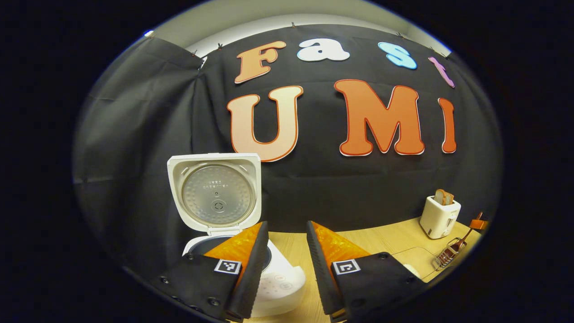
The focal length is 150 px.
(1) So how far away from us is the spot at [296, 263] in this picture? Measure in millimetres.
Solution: 394 mm.
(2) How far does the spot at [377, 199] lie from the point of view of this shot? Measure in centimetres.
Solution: 45.5 cm.
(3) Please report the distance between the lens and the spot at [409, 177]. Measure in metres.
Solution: 0.400 m.
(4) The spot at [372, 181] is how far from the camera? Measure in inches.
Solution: 17.3 in.
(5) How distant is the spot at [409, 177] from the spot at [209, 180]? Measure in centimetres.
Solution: 66.1 cm.
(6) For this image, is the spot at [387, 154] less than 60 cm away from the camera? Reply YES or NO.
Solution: YES.
